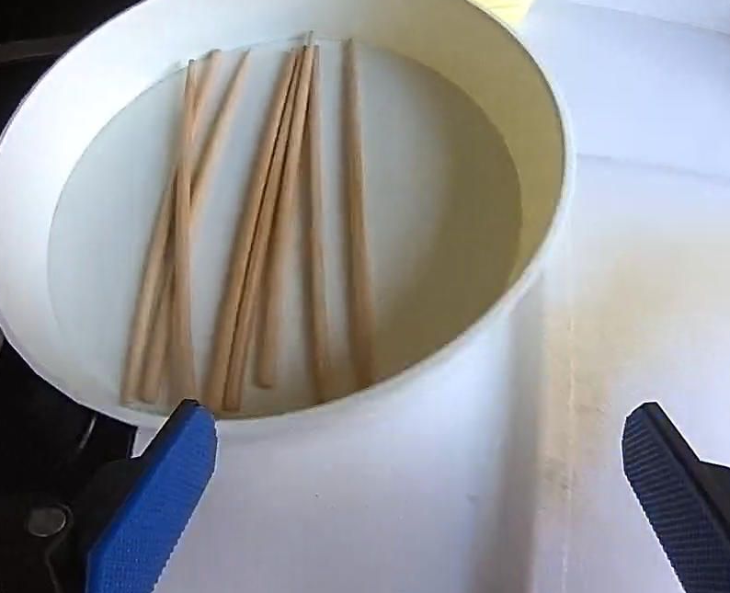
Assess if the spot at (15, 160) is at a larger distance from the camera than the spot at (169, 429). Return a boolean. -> true
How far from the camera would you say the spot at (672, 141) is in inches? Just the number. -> 12.7
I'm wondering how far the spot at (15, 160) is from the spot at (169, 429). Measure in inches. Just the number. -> 9.2
